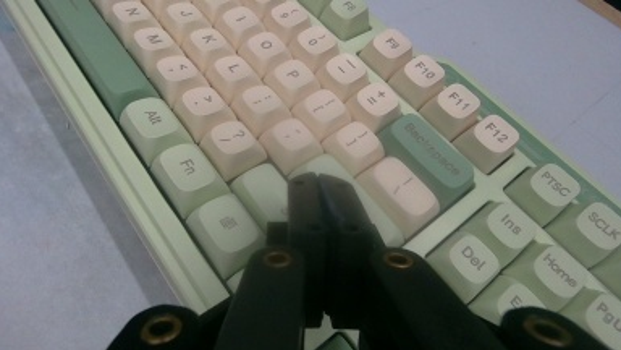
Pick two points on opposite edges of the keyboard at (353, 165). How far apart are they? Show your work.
Physical span ≈ 20.1 cm
Endpoints: (79, 131), (609, 197)
Span in the image = √((609 − 79)² + (197 − 131)²) = 534 px
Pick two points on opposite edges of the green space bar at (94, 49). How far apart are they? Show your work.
Physical span ≈ 1.7 cm
Endpoints: (77, 61), (115, 36)
Span in the image = √((115 − 77)² + (61 − 36)²) = 45 px
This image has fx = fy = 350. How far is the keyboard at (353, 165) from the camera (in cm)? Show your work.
Depth = focal length × physical span ÷ span in the image = 350 × 20.1 ÷ 534 = 13.2 cm
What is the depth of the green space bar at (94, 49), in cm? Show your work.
Depth = focal length × physical span ÷ span in the image = 350 × 1.7 ÷ 45 = 13.2 cm
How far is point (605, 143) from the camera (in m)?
0.206
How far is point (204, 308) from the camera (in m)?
0.099
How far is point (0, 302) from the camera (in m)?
0.108
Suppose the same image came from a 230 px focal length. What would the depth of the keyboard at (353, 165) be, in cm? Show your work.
Depth = focal length × physical span ÷ span in the image = 230 × 20.1 ÷ 534 = 8.7 cm
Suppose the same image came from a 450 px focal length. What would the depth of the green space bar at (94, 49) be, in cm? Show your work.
Depth = focal length × physical span ÷ span in the image = 450 × 1.7 ÷ 45 = 17.0 cm
